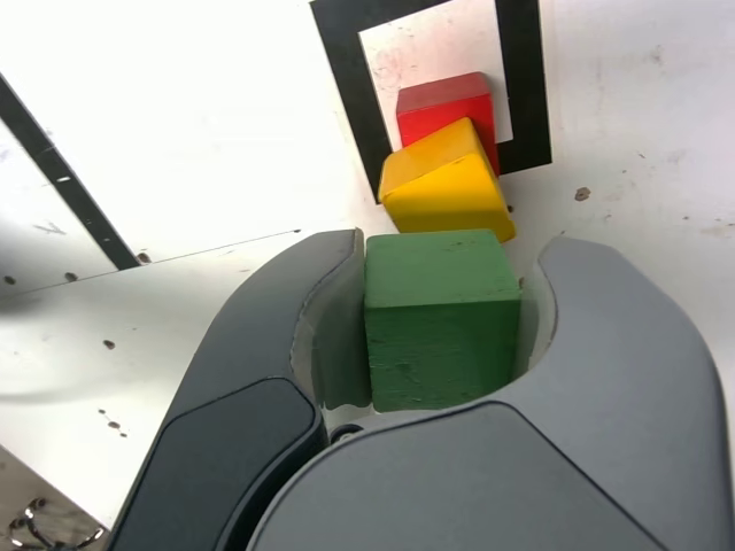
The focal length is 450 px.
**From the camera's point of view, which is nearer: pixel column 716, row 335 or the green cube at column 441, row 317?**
The green cube at column 441, row 317

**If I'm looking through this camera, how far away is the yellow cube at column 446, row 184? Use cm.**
16.2 centimeters

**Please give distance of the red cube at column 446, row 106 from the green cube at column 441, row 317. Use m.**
0.113 meters

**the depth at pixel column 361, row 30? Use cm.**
20.7 centimeters

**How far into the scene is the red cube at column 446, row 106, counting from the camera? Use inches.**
7.3 inches

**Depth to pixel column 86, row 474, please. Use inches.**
19.4 inches

